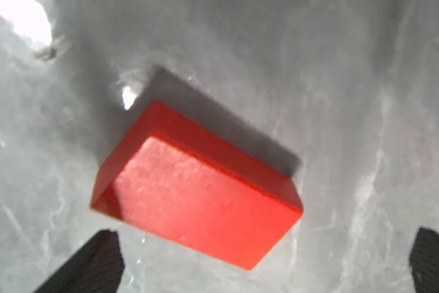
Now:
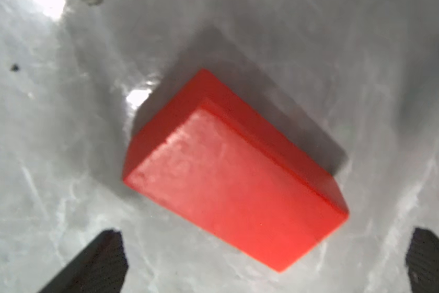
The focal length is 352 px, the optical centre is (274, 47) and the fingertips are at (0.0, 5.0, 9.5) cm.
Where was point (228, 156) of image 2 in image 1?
[182, 174]
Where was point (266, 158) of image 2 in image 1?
[217, 172]
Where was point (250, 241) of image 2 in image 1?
[217, 246]
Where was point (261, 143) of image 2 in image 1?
[211, 159]
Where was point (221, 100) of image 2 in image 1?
[171, 126]
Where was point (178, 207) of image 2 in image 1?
[145, 225]
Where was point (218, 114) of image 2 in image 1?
[168, 140]
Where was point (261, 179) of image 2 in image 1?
[216, 190]
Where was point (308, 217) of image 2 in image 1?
[267, 218]
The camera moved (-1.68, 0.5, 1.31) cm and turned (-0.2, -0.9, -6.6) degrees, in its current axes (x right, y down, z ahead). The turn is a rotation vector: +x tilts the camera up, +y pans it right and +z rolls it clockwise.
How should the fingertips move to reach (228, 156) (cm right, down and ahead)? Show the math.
Match in image 1: (182, 174)
Lens distortion: small
With the camera's turn undone = (182, 174) rotated by (0.2, 0.9, 6.6) degrees = (174, 161)
Shift in x = 174 − 228 = -54 px
Pixels from centre = 174 − 274 = -100 px
Depth = (focal length × move right − pixels from centre × move ahead) / shift = (352 × (-1.68) − (-100) × 1.31) / (-54) = (-591.36 − (-131)) / (-54) = -460.36 / (-54) = 8.5 cm
Right of the camera = (x − centre x) × depth / focal length = (228 − 274) × 8.5 / 352 = -1.1 cm
Down from the camera = (y − centre y) × depth / focal length = (156 − 47) × 8.5 / 352 = 2.6 cm
Offset = (right, down, depth) − fingertips = (-1.1, 2.6, 8.5) − (0.0, 5.0, 9.5) = (-1.1, -2.4, -1.0) cm
Between the fingers? no
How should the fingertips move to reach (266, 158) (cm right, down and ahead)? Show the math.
Match in image 1: (217, 172)
Lens distortion: small
With the camera's turn undone = (217, 172) rotated by (0.2, 0.9, 6.6) degrees = (209, 163)
Shift in x = 209 − 266 = -57 px
Pixels from centre = 209 − 274 = -65 px
Depth = (focal length × move right − pixels from centre × move ahead) / shift = (352 × (-1.68) − (-65) × 1.31) / (-57) = (-591.36 − (-85.15)) / (-57) = -506.21 / (-57) = 8.9 cm
Right of the camera ≈ -0.2 cm
Down from the camera ≈ 2.6 cm
Offset = (right, down, depth) − fingertips = (-0.2, 2.6, 8.9) − (0.0, 5.0, 9.5) = (-0.2, -2.4, -0.6) cm
Between the fingers? no
